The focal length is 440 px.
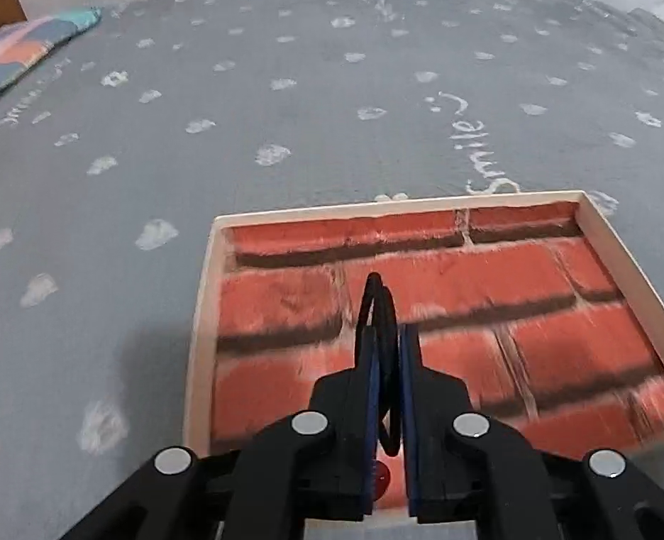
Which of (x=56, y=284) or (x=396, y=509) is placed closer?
(x=396, y=509)

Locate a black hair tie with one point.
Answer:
(382, 326)

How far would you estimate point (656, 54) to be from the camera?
755 millimetres

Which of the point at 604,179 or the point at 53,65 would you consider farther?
the point at 53,65

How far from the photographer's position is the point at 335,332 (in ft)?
1.005

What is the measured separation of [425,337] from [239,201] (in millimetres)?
223

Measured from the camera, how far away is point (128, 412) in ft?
0.875

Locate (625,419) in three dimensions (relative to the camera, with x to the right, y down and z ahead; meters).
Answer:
(0.192, 0.107, 0.235)

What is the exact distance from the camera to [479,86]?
57.7cm

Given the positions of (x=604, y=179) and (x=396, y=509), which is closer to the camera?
(x=396, y=509)

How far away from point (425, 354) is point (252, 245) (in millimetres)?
168

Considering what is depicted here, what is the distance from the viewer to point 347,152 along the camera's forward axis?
465mm

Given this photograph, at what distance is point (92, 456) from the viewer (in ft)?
0.793

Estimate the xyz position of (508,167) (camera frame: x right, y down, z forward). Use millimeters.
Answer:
(188, -109, 435)

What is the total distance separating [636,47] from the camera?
2.555 feet

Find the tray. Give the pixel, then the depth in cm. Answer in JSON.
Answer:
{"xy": [201, 340], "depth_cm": 27.6}

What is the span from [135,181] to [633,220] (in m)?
0.532

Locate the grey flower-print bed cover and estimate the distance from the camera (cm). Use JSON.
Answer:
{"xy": [318, 113], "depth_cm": 52.9}

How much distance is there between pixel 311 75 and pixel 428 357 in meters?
0.488

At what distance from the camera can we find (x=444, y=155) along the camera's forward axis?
45.2cm
